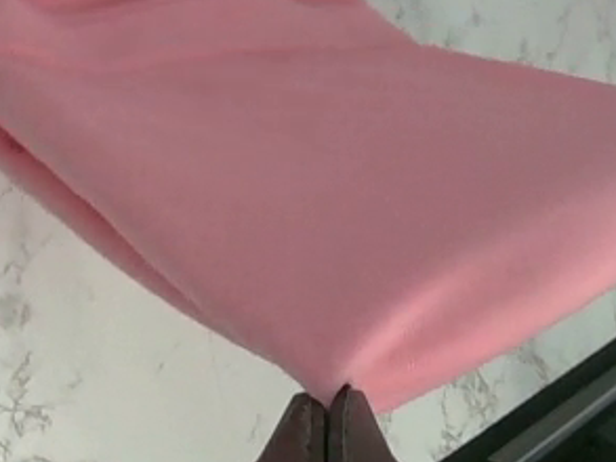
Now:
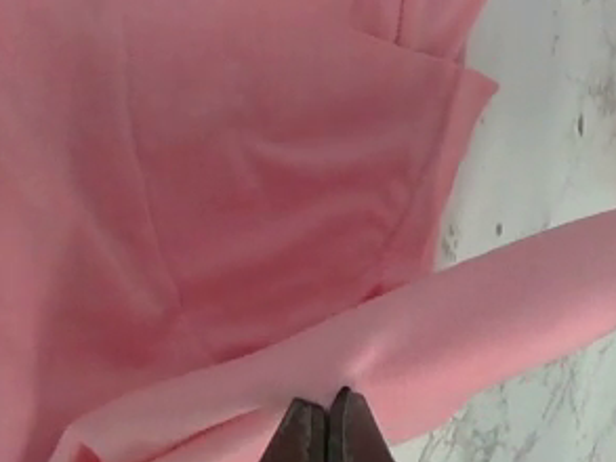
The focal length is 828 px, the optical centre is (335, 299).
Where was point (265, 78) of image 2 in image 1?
out of view
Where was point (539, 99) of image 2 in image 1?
out of view
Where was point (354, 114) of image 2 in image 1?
out of view
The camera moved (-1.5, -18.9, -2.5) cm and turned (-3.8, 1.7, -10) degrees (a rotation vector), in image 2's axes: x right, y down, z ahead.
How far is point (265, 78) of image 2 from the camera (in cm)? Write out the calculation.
Match in image 1: out of view, so can't triangulate
Depth by eye ≈ 29.1 cm
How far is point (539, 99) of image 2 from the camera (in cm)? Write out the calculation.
Match in image 1: out of view, so can't triangulate
Depth by eye ≈ 40.9 cm
